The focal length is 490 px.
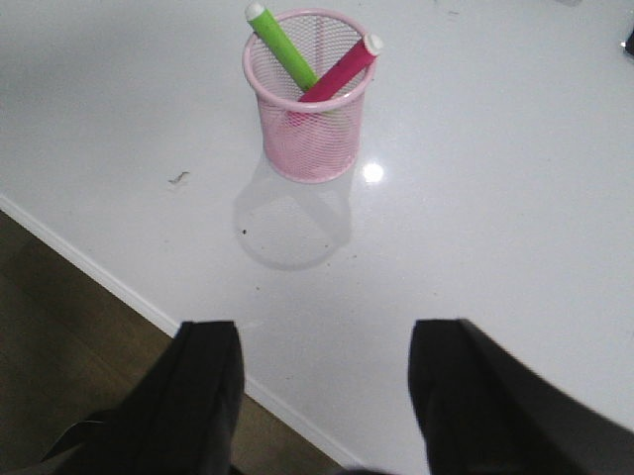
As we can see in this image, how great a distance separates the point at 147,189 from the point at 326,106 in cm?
17.5

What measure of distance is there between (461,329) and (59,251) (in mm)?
354

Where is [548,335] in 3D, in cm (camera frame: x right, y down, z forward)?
(16.4, 7.7, 34.4)

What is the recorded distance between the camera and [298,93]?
386 mm

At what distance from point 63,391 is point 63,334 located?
4.72 inches

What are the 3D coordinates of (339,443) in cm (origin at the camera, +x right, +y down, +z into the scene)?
(1.6, 14.0, 31.4)

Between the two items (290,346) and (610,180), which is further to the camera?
(610,180)

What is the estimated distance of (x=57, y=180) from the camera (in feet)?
1.325

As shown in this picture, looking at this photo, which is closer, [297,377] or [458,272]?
[297,377]

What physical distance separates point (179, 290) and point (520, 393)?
0.310 meters

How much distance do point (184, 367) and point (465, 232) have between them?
1.053 ft

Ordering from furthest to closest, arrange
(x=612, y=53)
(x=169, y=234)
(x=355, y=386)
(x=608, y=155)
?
1. (x=612, y=53)
2. (x=608, y=155)
3. (x=169, y=234)
4. (x=355, y=386)

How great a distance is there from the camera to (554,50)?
46.4 cm

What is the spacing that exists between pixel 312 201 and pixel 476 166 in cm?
14.1

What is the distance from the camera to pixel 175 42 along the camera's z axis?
0.473 metres

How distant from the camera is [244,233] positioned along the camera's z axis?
1.252ft

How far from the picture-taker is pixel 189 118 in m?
0.432

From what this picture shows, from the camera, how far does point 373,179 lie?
1.321ft

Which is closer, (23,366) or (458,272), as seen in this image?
(458,272)

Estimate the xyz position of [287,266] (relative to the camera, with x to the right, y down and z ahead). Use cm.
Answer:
(-2.0, 3.1, 36.9)

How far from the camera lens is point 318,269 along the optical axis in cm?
36.8

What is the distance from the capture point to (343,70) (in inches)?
12.83

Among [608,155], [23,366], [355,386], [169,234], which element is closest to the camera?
[355,386]
